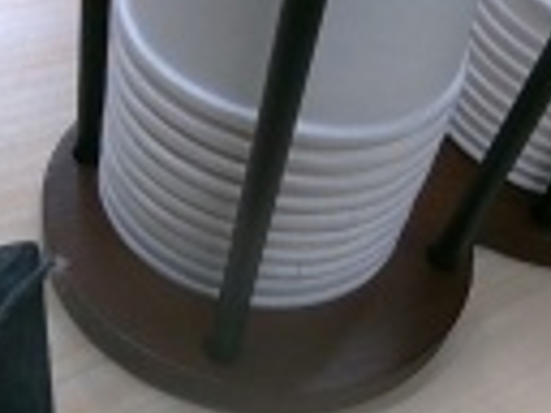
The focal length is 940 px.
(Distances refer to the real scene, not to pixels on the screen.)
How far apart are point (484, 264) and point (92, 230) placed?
4.12 inches

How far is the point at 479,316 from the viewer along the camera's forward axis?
0.778 ft

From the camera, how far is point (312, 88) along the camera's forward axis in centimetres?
17.0

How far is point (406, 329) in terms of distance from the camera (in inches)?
8.47

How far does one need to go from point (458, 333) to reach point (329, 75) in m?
0.09

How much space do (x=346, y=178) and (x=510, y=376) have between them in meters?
0.07

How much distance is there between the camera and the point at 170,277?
0.21 metres

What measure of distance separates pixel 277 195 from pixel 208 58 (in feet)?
0.09

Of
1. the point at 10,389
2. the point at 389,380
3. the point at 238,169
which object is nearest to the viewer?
the point at 10,389

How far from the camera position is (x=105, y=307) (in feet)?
0.66

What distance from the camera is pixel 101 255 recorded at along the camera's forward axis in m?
0.21

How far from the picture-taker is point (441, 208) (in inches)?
9.63

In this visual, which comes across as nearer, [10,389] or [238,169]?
[10,389]

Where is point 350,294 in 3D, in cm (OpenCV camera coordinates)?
(1.7, 2.1, 21.6)

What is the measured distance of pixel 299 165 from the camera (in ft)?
0.58

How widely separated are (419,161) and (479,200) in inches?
1.00

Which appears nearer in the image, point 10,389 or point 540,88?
point 10,389

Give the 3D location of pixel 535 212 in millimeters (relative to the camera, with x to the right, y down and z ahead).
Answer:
(69, 2, 250)

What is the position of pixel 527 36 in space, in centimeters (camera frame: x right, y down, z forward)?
(6.3, -4.2, 23.4)

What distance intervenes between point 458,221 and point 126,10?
3.58 inches

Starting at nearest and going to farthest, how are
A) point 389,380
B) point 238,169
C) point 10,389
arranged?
point 10,389, point 238,169, point 389,380

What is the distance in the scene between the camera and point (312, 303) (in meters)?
0.21
